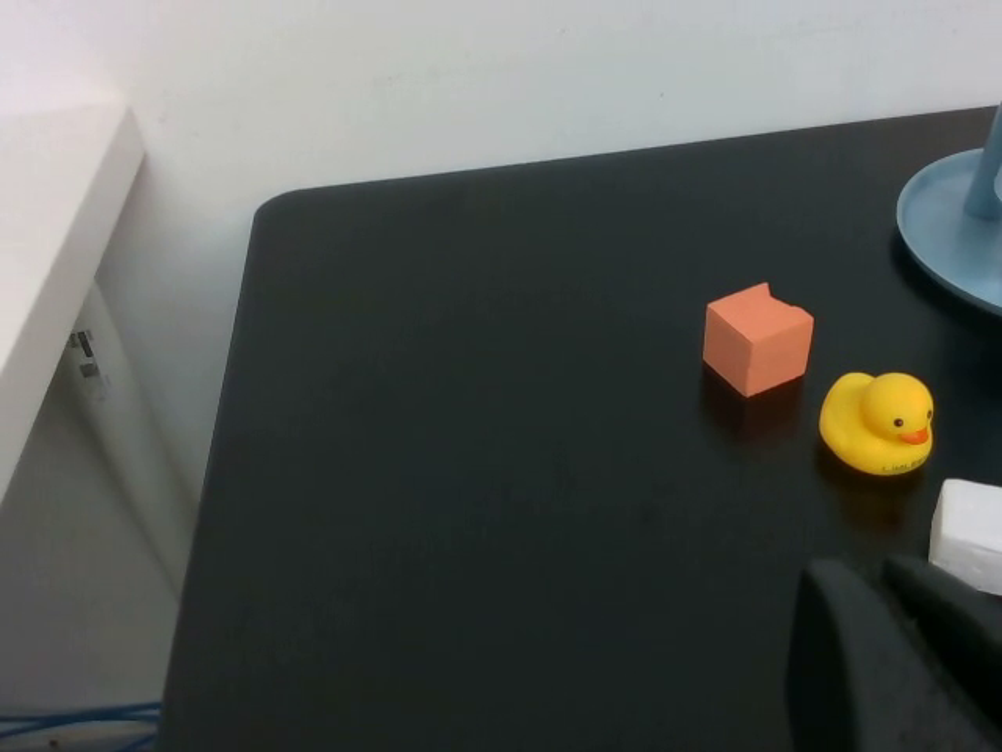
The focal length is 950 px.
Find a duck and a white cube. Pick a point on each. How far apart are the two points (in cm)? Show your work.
Duck: pixel (877, 420), depth ≈ 42.3 cm
White cube: pixel (969, 535), depth ≈ 37.3 cm
Gap in the image plane ≈ 4.6 cm
Depth gap = 42.3 − 37.3 = 5.0 cm
Distance = √(gap in the image plane² + depth gap²) = √(4.6² + 5.0²) = 6.8 cm
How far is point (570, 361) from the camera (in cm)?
51.1
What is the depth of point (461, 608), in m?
0.393
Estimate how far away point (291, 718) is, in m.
0.361
